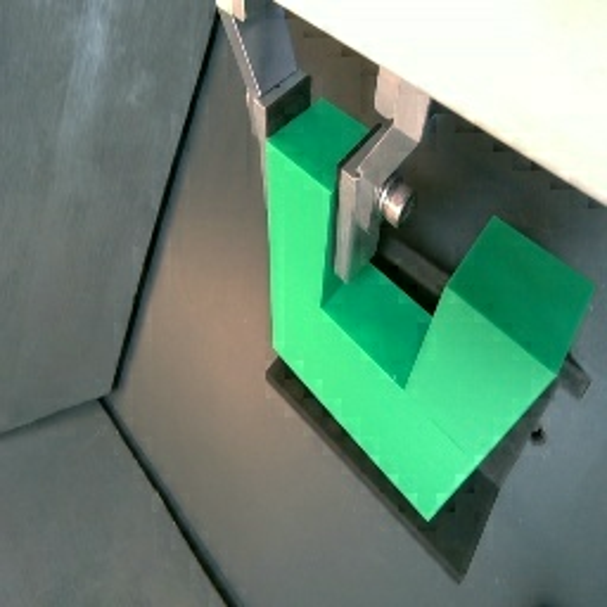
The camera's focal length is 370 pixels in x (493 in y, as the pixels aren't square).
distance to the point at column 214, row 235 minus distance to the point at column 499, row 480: 9.7 centimetres
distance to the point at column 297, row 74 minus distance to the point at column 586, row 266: -3.4 centimetres
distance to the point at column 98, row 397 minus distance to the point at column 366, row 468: 14.9 centimetres
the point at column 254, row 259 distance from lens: 25.7 centimetres
